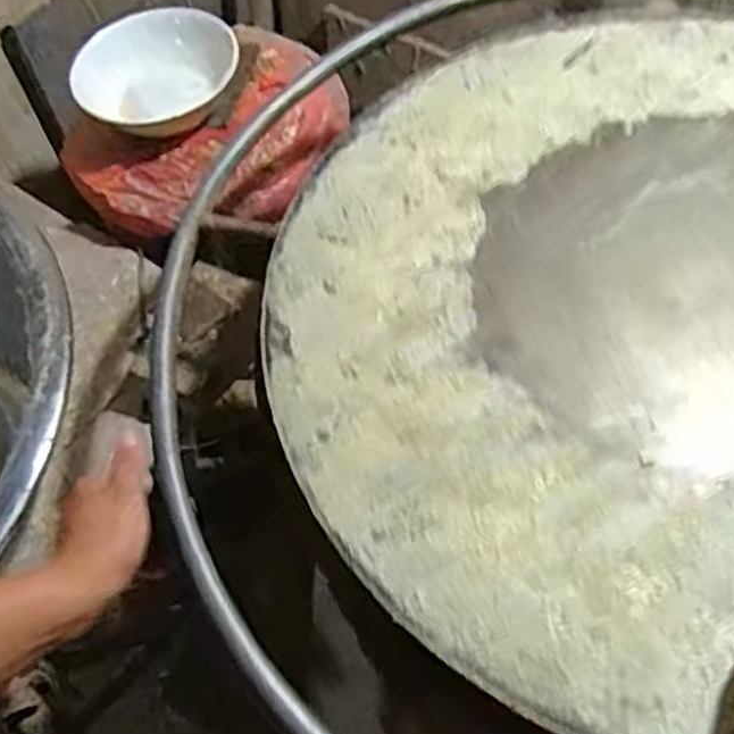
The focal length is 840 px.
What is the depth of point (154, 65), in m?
0.915
